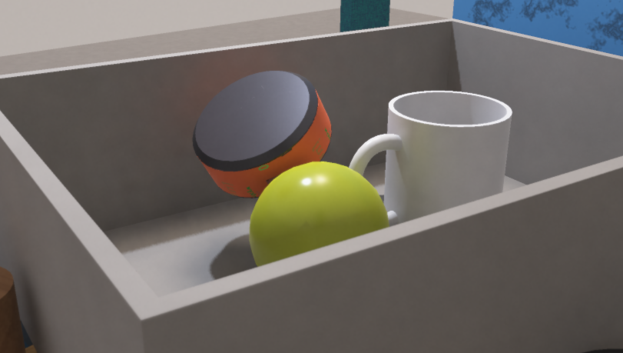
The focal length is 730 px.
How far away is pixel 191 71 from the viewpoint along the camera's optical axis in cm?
50.6

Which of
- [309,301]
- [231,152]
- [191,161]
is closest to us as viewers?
[309,301]

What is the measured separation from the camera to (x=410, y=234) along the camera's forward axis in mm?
251

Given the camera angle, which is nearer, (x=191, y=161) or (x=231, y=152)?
(x=231, y=152)

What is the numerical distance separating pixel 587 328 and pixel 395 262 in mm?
139

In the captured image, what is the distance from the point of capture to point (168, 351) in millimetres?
210

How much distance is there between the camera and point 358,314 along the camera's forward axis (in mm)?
250

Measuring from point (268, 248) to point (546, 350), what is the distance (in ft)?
0.493

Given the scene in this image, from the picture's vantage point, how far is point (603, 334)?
35.0 cm

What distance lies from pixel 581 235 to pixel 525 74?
0.284m

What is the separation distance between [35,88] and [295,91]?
16.2 centimetres

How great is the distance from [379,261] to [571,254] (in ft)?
0.360

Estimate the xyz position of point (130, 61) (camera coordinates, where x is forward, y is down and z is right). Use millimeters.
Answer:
(479, -76, -120)

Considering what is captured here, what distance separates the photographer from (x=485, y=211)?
26.9cm

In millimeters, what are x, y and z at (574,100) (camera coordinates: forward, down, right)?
(536, -56, 194)

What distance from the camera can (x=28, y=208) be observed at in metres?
0.317

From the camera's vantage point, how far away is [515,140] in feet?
1.942

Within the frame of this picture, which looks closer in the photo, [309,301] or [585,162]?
[309,301]

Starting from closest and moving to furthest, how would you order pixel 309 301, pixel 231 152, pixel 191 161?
pixel 309 301 < pixel 231 152 < pixel 191 161

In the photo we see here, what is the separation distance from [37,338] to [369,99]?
1.088 feet

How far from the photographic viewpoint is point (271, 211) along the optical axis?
0.393 metres

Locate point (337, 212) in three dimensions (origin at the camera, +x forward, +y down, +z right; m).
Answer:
(0.384, 0.019, 0.014)
